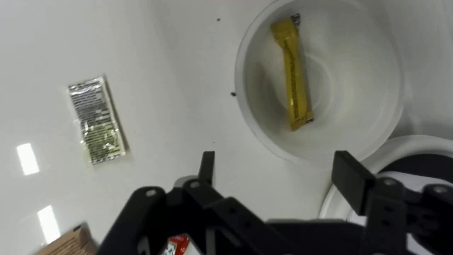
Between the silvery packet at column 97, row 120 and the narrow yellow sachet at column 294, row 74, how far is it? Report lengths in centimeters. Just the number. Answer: 20
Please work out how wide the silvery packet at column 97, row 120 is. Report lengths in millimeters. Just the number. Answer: 35
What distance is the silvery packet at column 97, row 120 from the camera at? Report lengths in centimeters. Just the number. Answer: 24
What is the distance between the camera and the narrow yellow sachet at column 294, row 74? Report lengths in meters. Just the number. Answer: 0.26
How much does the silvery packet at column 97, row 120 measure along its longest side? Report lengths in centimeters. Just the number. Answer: 8
